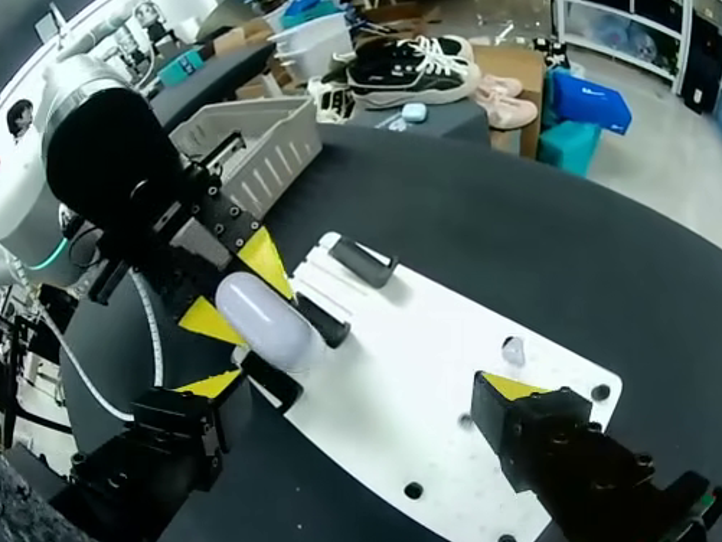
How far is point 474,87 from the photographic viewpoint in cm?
54.1

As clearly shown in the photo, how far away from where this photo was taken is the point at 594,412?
0.490 ft

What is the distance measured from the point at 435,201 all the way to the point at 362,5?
3.52 m

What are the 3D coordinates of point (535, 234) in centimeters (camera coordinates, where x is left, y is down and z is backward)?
(-15.7, -3.2, -24.1)

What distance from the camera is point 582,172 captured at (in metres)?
0.95

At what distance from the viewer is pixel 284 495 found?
0.633 ft

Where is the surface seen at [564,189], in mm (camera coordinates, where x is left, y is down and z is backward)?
(-208, -82, -253)

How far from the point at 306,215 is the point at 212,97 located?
106.0 centimetres

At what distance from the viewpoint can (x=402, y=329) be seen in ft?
0.75

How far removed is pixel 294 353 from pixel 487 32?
10.727 feet

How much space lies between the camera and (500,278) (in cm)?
23.2

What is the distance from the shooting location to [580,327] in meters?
0.19

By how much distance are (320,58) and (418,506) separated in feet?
5.89

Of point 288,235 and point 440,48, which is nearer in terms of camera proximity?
point 288,235

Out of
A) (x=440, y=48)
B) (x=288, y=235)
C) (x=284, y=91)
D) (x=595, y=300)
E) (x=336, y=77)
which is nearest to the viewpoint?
(x=595, y=300)

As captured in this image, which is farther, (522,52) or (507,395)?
(522,52)

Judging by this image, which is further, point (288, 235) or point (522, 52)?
point (522, 52)

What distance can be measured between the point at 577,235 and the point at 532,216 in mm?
48

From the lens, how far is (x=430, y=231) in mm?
277

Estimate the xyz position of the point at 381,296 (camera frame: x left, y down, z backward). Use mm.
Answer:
(-17, 21, -249)

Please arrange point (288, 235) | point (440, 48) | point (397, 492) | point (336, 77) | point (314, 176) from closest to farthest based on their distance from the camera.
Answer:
point (397, 492) → point (288, 235) → point (314, 176) → point (440, 48) → point (336, 77)

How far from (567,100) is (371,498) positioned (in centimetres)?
124.9

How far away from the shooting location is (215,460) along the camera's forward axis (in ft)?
0.22
